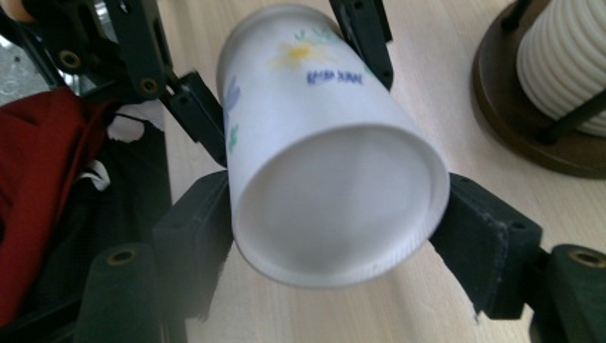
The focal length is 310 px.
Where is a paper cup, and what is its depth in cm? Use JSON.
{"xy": [339, 187], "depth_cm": 7.7}
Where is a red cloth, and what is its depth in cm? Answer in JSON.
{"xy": [52, 125], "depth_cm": 25.9}
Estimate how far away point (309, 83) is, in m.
0.078
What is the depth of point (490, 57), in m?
0.160
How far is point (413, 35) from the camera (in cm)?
18.5
